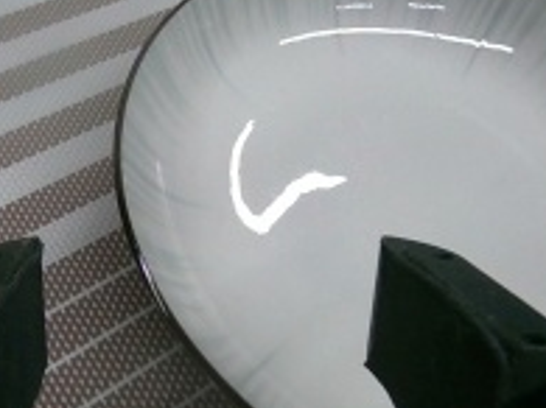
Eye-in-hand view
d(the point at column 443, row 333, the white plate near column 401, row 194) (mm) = 109
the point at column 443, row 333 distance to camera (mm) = 89
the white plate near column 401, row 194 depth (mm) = 196
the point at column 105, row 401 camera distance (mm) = 140
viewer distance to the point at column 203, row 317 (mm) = 142
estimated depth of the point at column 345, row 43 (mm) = 215
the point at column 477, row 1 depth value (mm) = 222
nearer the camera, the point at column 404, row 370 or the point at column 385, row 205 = point at column 404, row 370
